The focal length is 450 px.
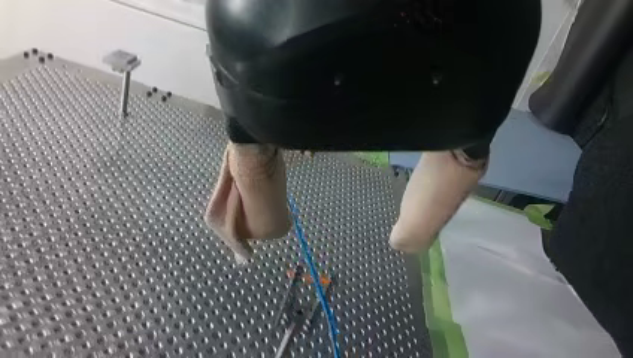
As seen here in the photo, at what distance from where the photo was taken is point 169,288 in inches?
19.87

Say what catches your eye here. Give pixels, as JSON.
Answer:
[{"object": "cable", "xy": [309, 258]}]

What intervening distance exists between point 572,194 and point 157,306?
79.8 cm

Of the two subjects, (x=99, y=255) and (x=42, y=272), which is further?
(x=99, y=255)

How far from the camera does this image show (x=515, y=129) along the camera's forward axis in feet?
4.165

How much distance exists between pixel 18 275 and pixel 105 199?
0.159m

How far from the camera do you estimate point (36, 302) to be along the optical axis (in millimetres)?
438

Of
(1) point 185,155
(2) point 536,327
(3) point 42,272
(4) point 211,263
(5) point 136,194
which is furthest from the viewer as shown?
(1) point 185,155

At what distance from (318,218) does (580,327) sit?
1.444 feet

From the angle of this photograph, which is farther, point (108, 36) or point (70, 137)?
point (108, 36)

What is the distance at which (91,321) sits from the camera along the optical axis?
445 millimetres

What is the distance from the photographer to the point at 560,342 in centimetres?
65.8

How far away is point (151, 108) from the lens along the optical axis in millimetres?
864

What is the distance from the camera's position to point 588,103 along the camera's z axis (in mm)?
1277

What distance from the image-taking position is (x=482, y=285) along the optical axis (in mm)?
717

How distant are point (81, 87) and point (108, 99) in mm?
60

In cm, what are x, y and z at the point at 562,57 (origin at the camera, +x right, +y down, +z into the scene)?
(70.7, -39.9, 133.9)

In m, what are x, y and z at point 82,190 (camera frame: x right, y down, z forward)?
(-0.314, -0.004, 0.600)
